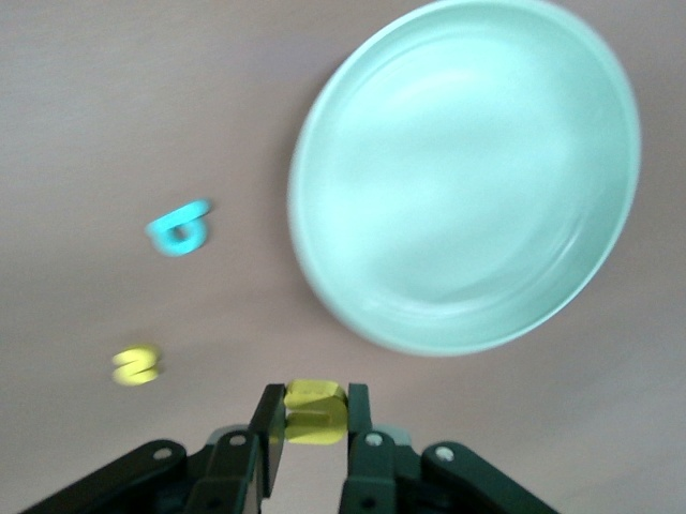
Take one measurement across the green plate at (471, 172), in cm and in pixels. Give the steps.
Physical size ≈ 19.9 cm
Edge pixels: (289, 178), (638, 178)
Size in pixels = 638 - 289 = 349 px
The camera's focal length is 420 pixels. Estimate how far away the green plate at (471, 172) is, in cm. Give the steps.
Distance from the camera = focal length * physical size / size in pixels = 420 * 19.9 / 349 = 23.9 cm
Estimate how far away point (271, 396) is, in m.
0.146
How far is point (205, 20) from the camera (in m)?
0.206
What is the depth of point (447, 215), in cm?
25.5
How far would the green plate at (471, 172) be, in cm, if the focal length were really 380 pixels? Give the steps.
Distance from the camera = focal length * physical size / size in pixels = 380 * 19.9 / 349 = 21.7 cm
